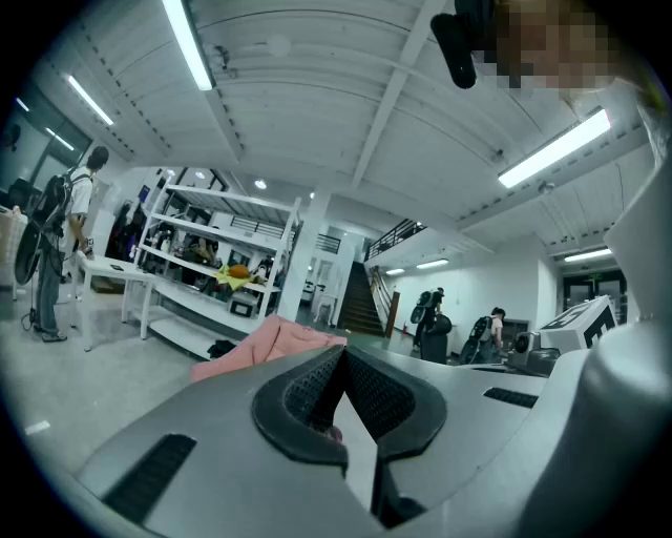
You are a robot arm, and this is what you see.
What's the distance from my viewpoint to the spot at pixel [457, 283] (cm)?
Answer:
Roughly 352.4cm from the viewpoint.
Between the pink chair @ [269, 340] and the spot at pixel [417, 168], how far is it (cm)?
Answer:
approx 240.2cm
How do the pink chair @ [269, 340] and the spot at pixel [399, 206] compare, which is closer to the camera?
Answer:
The pink chair @ [269, 340] is closer to the camera.
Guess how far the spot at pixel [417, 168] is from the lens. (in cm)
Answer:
The depth is 170.4cm.
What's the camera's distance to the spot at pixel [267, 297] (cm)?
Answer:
The camera is 135.8cm from the spot at pixel [267, 297].
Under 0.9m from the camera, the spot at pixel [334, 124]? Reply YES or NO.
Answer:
NO
